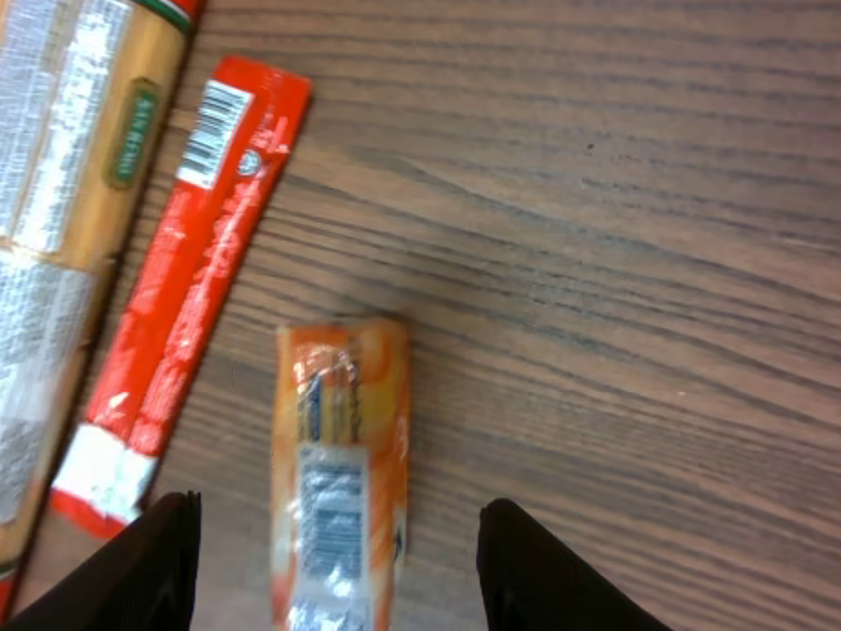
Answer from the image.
Compute the lateral displacement of the red stick packet at (252,104) from the center of the fingertips. Report lengths in metres. Best guess: 0.028 m to the left.
What is the fingertip distance to the orange pack at (342,376)? Report lengths in metres. The gap is 0.038 m.
Robot self-check: advance 0.081 m in gripper direction; still short of the red stick packet at (252,104)? yes
From the camera's perspective on the wrist, up or down to point at the red stick packet at (252,104)? Shift up.
